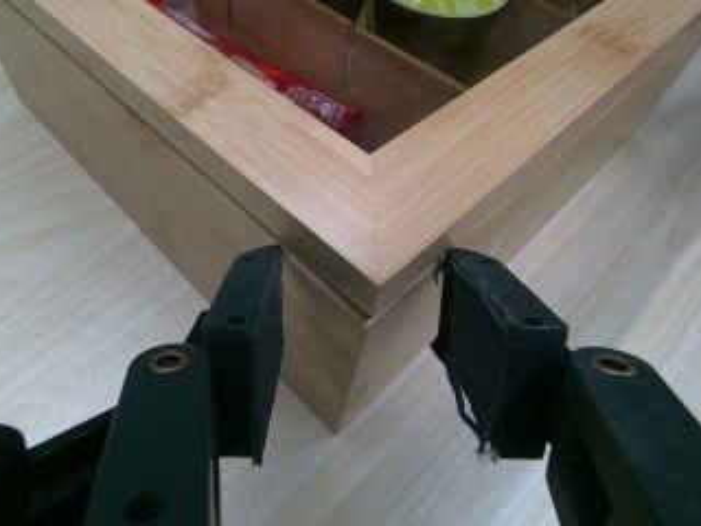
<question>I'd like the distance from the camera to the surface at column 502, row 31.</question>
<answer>~0.19 metres</answer>
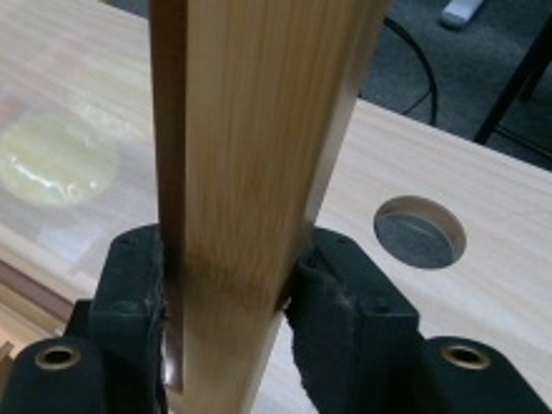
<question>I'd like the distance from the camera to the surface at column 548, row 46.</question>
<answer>~0.93 metres</answer>
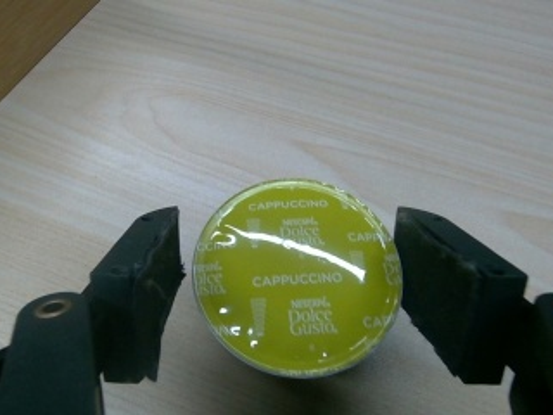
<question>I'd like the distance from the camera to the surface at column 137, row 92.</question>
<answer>~0.17 metres</answer>
